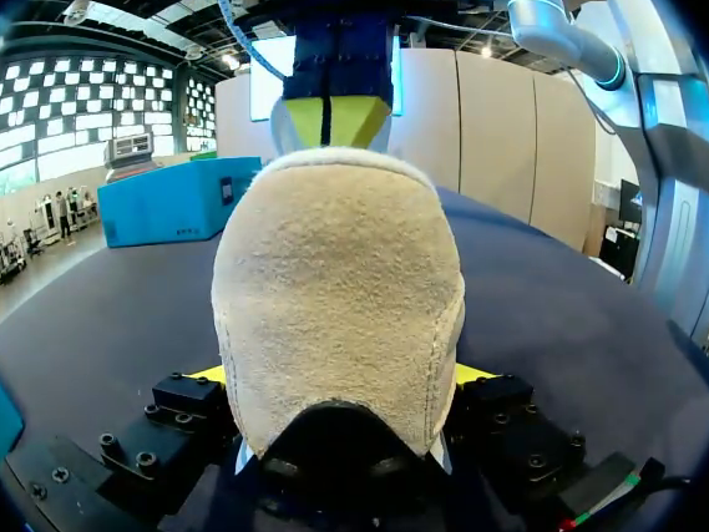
What's nearer the camera in this picture, the point at (187,199) or the shoe at (335,318)?
the shoe at (335,318)
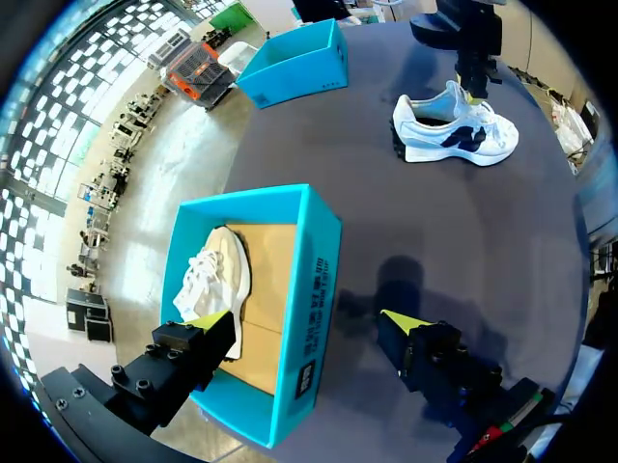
What's nearer the camera in this picture, the beige shoe at (213,274) or the white shoe at (455,130)?
the white shoe
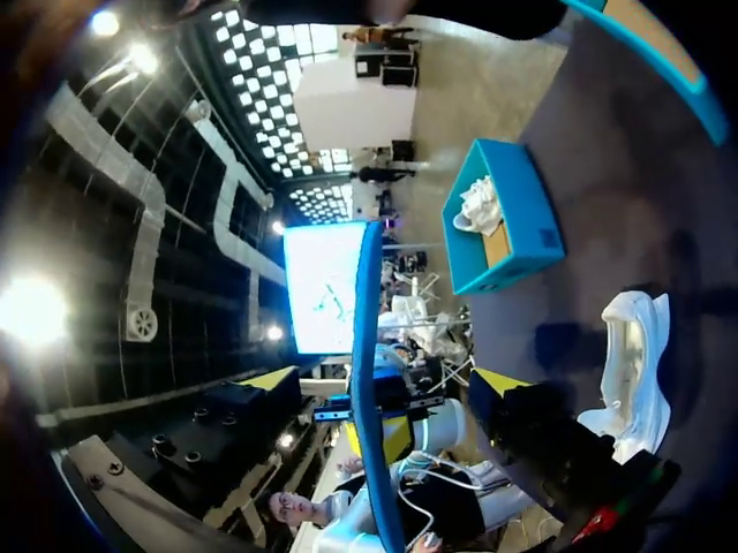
What's nearer the camera in this picture, the point at (476,474) or the point at (573,289)?
the point at (573,289)
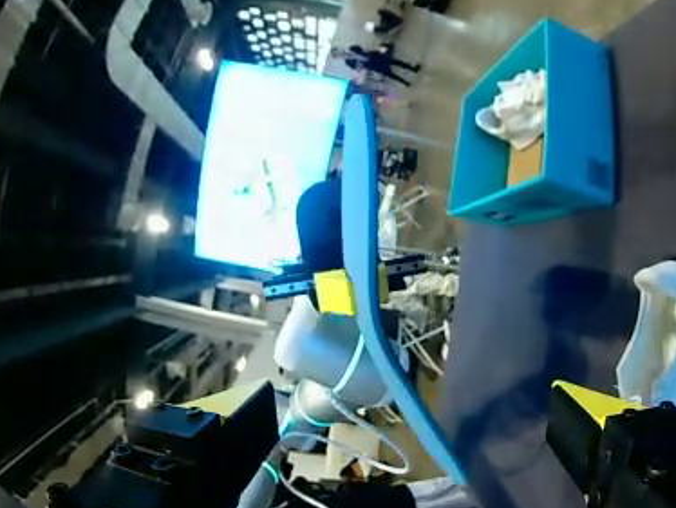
What's nearer the camera in this picture, the insole at (364,212) or the point at (290,107)?
the insole at (364,212)
